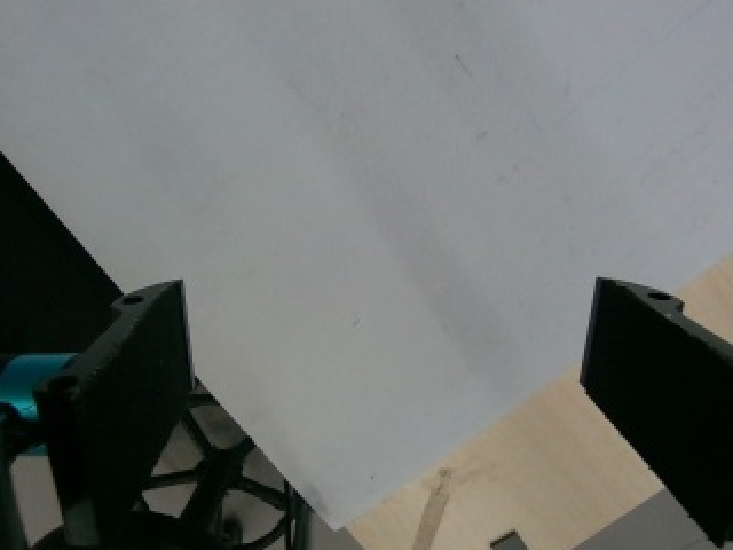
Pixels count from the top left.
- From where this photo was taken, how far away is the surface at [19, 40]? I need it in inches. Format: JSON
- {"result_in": 10.6}
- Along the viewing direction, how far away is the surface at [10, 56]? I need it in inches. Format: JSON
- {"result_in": 10.7}
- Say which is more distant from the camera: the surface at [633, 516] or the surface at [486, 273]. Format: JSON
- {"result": "surface at [633, 516]"}
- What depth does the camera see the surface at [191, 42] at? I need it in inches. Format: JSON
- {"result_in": 10.8}
